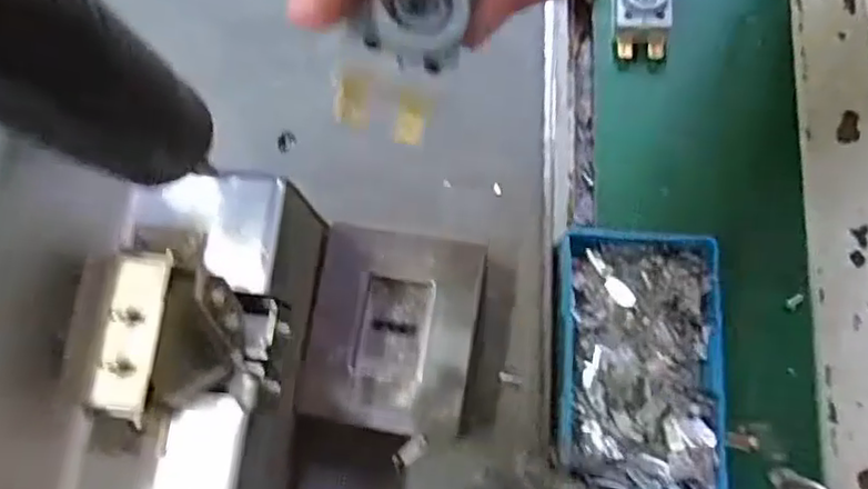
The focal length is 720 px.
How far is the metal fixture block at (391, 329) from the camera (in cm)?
29.9
